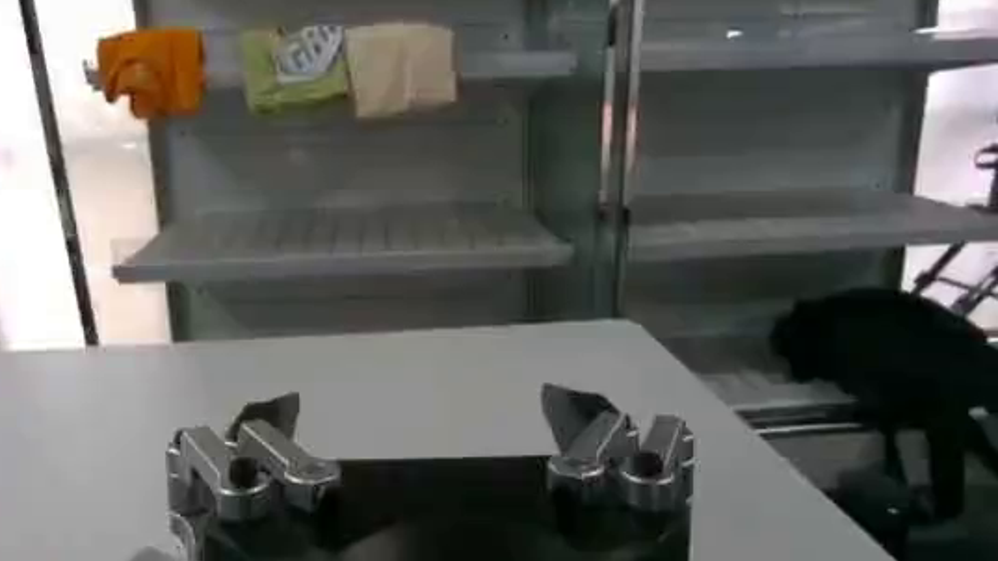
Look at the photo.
The cloth at column 153, row 58 has a width of 0.191 meters.
